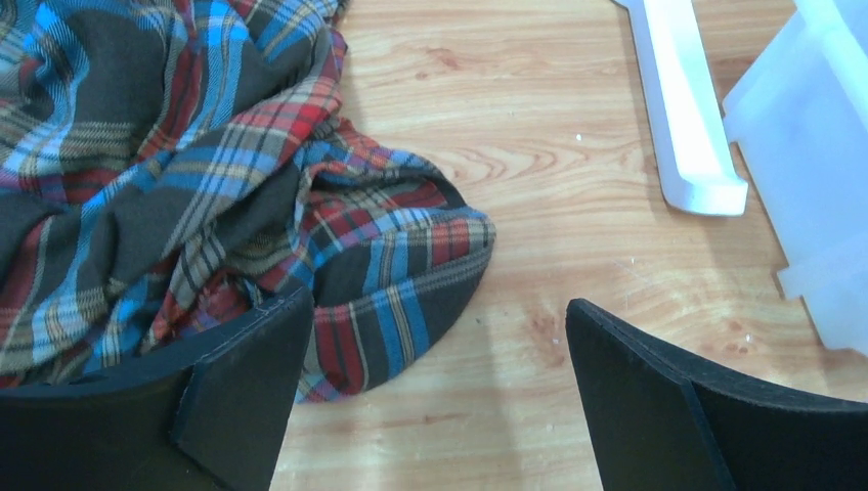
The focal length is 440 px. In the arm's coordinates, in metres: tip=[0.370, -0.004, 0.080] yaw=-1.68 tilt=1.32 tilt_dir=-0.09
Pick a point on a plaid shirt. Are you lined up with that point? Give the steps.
Plaid shirt: pixel (197, 188)
Where the gripper would land if lowered straight down: (447, 349)
Error right in the picture ≈ -0.091 m
Error up in the picture ≈ 0.042 m
Picture right, in the arm's axes = (cos(yaw), sin(yaw)) = (cos(-1.68), sin(-1.68)) = (-0.109, -0.994)
Picture up, in the arm's axes = (-sin(yaw), cos(yaw)) = (0.994, -0.109)
Move = error right × picture right + error up × picture up = -0.091 × (-0.109, -0.994) + 0.042 × (0.994, -0.109) = (0.052, 0.086) m
Target = tip + move = (0.370, -0.004) + (0.052, 0.086) = (0.422, 0.082) m
Length of the move = √(0.052² + 0.086²) = 0.100 m
Lined up (within 0.02 m)? 0.100 ≥ 0.02, so no
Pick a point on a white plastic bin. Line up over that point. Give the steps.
White plastic bin: pixel (796, 101)
Where the gripper would land if lowered straight down: (447, 349)
Error right in the picture ≈ 0.161 m
Error up in the picture ≈ 0.105 m
Picture right, in the arm's axes = (cos(yaw), sin(yaw)) = (cos(-1.68), sin(-1.68)) = (-0.109, -0.994)
Picture up, in the arm's axes = (-sin(yaw), cos(yaw)) = (0.994, -0.109)
Move = error right × picture right + error up × picture up = 0.161 × (-0.109, -0.994) + 0.105 × (0.994, -0.109) = (0.087, -0.171) m
Target = tip + move = (0.370, -0.004) + (0.087, -0.171) = (0.457, -0.175) m
Length of the move = √(0.087² + (-0.171)²) = 0.192 m
Lined up already (within 0.02 m)? 0.192 ≥ 0.02, so no
